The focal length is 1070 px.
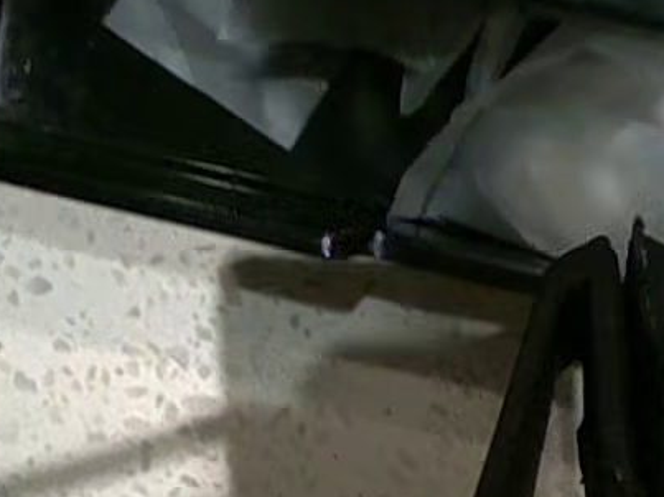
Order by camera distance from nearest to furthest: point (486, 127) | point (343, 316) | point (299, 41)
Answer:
point (486, 127), point (299, 41), point (343, 316)

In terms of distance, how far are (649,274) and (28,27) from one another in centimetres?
13.2

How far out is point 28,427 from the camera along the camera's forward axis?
22.7cm

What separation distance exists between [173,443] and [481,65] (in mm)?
101

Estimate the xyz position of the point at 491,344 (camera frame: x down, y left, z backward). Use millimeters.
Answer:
(19, -31, -206)

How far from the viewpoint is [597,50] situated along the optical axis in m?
0.162

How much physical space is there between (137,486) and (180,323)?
35 millimetres

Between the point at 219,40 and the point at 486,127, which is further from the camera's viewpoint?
the point at 219,40

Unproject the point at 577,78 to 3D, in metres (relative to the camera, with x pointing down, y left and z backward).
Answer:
(-0.026, -0.038, -0.162)

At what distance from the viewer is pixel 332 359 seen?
0.699ft

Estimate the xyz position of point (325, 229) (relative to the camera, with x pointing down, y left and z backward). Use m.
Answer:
(-0.003, 0.000, -0.163)

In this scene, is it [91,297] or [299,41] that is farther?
[91,297]

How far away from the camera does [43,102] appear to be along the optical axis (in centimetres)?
20.8

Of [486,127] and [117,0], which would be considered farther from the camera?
[117,0]

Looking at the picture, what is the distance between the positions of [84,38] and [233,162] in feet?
0.112

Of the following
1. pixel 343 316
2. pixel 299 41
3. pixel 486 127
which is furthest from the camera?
pixel 343 316

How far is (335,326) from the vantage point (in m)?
0.213

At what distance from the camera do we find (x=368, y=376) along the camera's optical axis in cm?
21.2

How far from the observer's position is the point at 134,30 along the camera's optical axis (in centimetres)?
20.0

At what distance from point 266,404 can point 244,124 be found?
0.182 feet

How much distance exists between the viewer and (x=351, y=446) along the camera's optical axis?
21.3 cm

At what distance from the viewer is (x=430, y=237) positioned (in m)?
0.165
